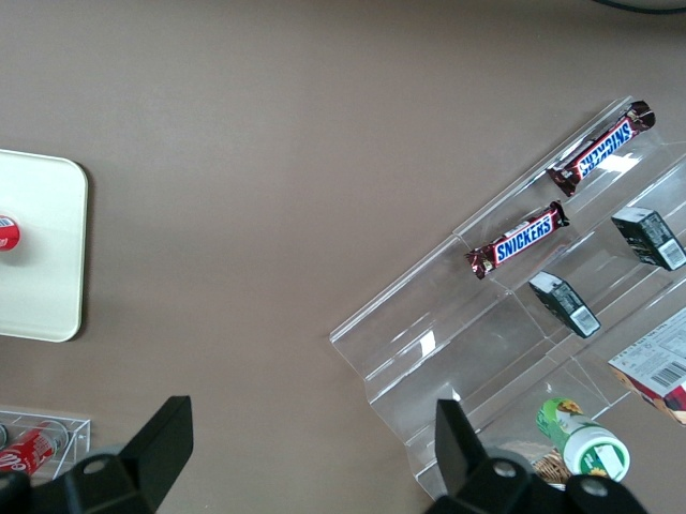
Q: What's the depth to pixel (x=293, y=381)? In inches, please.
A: 24.5 in
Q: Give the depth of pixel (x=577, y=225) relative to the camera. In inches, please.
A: 22.4 in
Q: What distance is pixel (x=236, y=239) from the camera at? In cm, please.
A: 59.8 cm
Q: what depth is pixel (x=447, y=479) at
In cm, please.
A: 12.4 cm
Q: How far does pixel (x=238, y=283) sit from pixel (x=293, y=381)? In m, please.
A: 0.165 m
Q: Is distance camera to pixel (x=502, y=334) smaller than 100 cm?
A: Yes
